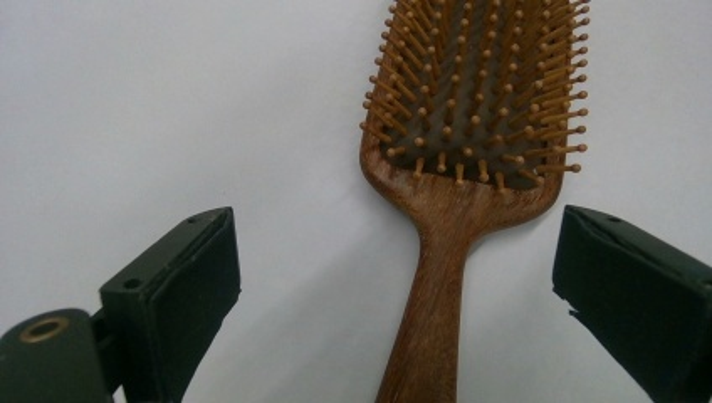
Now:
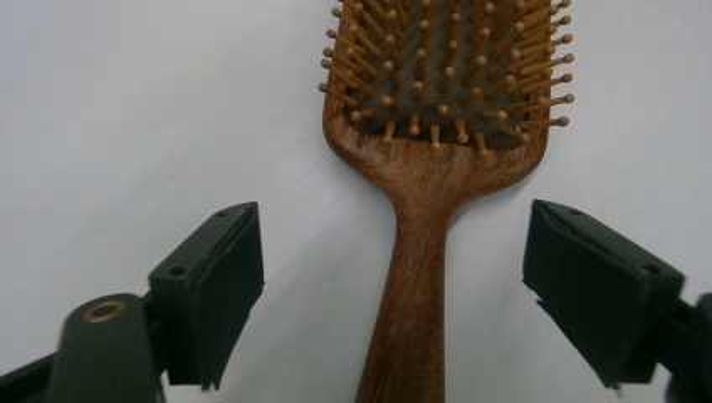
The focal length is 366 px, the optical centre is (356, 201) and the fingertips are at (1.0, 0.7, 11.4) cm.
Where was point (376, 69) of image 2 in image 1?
[411, 112]
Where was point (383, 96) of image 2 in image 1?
[415, 137]
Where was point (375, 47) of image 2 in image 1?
[410, 93]
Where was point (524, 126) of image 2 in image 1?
[541, 170]
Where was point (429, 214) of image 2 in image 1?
[450, 242]
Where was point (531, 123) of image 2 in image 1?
[547, 167]
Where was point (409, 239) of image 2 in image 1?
[431, 263]
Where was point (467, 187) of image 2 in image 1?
[486, 221]
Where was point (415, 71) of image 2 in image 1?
[445, 116]
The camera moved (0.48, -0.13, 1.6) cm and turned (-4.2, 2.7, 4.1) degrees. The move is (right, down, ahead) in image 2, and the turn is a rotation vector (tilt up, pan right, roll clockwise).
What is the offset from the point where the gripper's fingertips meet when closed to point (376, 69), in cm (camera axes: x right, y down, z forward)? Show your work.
Match in image 1: (411, 112)
Lens distortion: small, but the parallax is too slight for a reliable depth
Depth by eye ≈ 12.7 cm
Right of the camera = (x − centre x) × depth ÷ focal length = (376 − 356) × 12.7 ÷ 366 = 0.7 cm
Down from the camera = (y − centre y) × depth ÷ focal length = (69 − 201) × 12.7 ÷ 366 = -4.6 cm
From the fingertips = (right, down, depth) − fingertips = (0.7, -4.6, 12.7) − (1.0, 0.7, 11.4) = (-0.3, -5.3, 1.3) cm
Between the fingers? no
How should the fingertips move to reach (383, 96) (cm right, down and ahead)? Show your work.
Match in image 1: (415, 137)
Lens distortion: small
Corrected for the turn = (415, 137) rotated by (4.2, -2.7, -4.1) degrees = (393, 106)
Disparity in x = 393 − 383 = 10 px
Pixels from centre = 393 − 356 = 37 px
Depth = (focal length × move right − pixels from centre × move ahead) ÷ disparity = (366 × 0.48 − 37 × 1.6) ÷ 10 = (175.68 − 59.2) ÷ 10 = 116.48 ÷ 10 = 11.6 cm
Right of the camera = (x − centre x) × depth ÷ focal length = (383 − 356) × 11.6 ÷ 366 = 0.9 cm
Down from the camera = (y − centre y) × depth ÷ focal length = (96 − 201) × 11.6 ÷ 366 = -3.3 cm
From the fingertips = (right, down, depth) − fingertips = (0.9, -3.3, 11.6) − (1.0, 0.7, 11.4) = (-0.1, -4.0, 0.2) cm
Between the fingers? no
